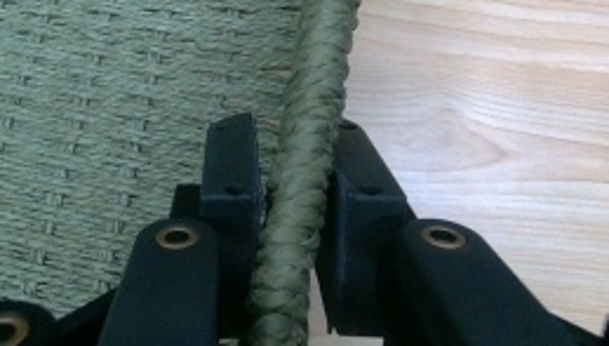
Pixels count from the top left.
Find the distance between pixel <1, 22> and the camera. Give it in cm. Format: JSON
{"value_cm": 20.6}

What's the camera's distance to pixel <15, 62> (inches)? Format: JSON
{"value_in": 7.9}

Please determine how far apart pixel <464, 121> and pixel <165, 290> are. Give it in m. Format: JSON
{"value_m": 0.168}

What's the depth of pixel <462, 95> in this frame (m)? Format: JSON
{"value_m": 0.211}

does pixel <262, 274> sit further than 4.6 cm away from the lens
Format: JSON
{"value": true}

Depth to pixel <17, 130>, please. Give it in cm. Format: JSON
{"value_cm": 19.0}

